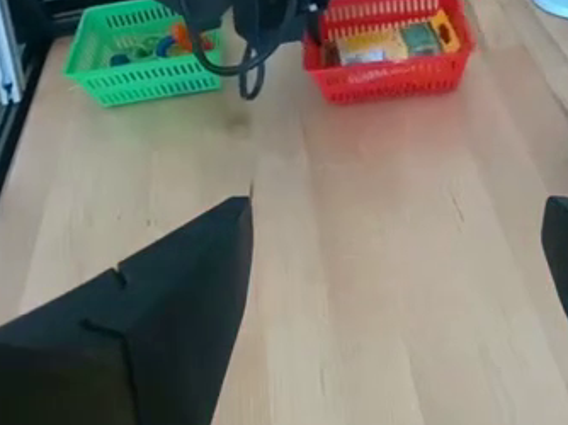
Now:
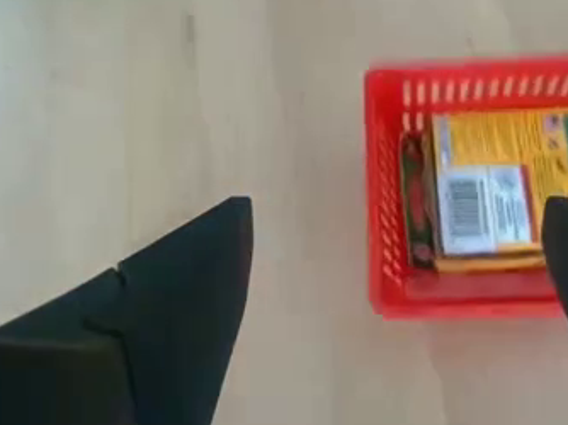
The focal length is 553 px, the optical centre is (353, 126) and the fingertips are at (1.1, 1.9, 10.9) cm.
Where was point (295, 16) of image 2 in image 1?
[327, 182]
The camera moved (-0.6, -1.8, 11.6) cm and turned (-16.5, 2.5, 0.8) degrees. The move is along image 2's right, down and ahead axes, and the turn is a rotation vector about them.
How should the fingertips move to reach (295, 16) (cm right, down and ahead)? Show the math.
Match in image 1: (327, 182)
Lens distortion: small
With the camera's turn undone = (327, 182) rotated by (16.5, -2.5, -0.8) degrees = (302, 22)
Disparity in x = 302 - 295 = 7 px, too small to triangulate
Estimated depth: about 34.7 cm
Right of the camera = (x - centre x) * depth / focal length = (295 - 353) * 34.7 / 553 = -3.6 cm
Down from the camera = (y - centre y) * depth / focal length = (16 - 126) * 34.7 / 553 = -6.9 cm
From the fingertips = (right, down, depth) - fingertips = (-3.6, -6.9, 34.7) - (1.1, 1.9, 10.9) = (-4.7, -8.8, 23.8) cm
Is that point where the fingertips would close? no
